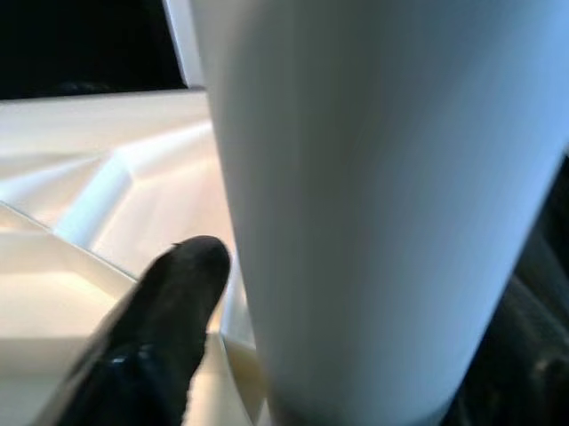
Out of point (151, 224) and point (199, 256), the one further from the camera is point (151, 224).
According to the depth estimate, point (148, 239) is 21.5 cm from the camera.
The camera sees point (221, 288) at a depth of 8.2 cm.
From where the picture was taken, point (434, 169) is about 4.3 cm away.
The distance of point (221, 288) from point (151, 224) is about 16.1 cm.
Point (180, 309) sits 6.8 cm from the camera.
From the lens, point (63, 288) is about 18.6 cm away.
